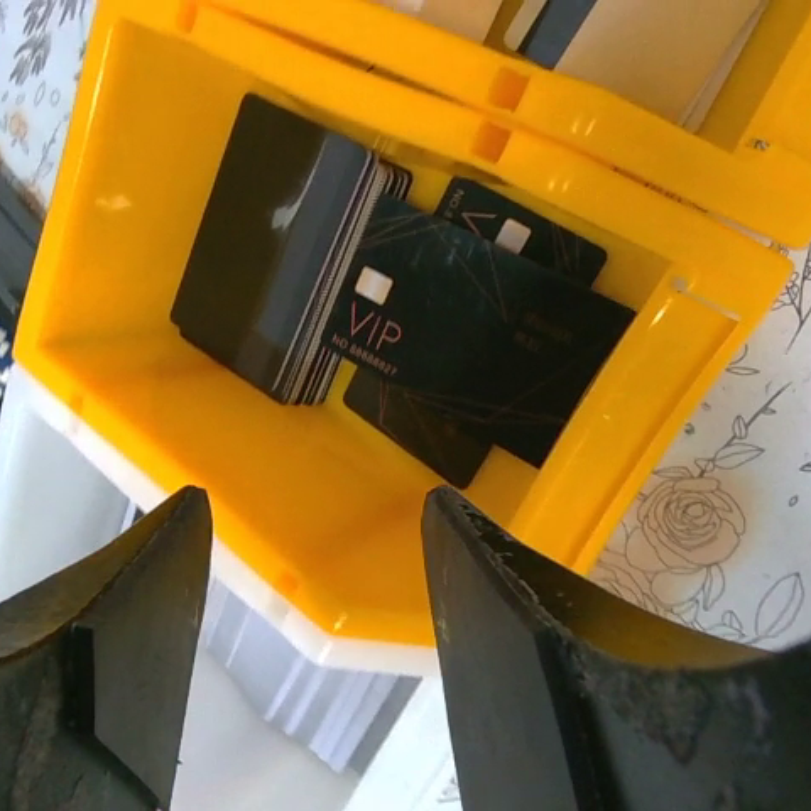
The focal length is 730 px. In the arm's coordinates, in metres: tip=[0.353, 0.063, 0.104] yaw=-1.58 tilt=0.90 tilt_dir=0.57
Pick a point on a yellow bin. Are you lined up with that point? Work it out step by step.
Yellow bin: at (315, 485)
Spot straight below the gripper: (493, 432)
Gap right in the picture ≈ -0.039 m
Gap up in the picture ≈ -0.013 m
Picture right, in the arm's axes = (cos(yaw), sin(yaw)) = (cos(-1.58), sin(-1.58)) = (-0.009, -1.000)
Picture up, in the arm's axes = (-sin(yaw), cos(yaw)) = (1.000, -0.009)
Move = gap right × picture right + gap up × picture up = -0.039 × (-0.009, -1.000) + (-0.013) × (1.000, -0.009) = (-0.013, 0.039) m
New position = tip + move = (0.353, 0.063) + (-0.013, 0.039) = (0.340, 0.102) m
Distance to move = √((-0.013)² + 0.039²) = 0.041 m
Lined up (within 0.02 m)? 0.041 ≥ 0.02, so no
